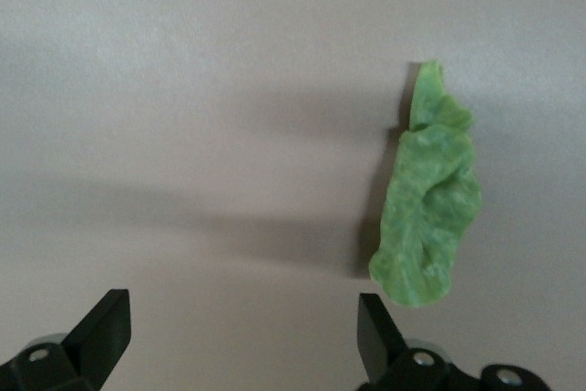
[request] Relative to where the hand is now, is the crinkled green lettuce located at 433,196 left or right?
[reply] right
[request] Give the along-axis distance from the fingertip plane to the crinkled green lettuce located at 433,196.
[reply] 0.090 m
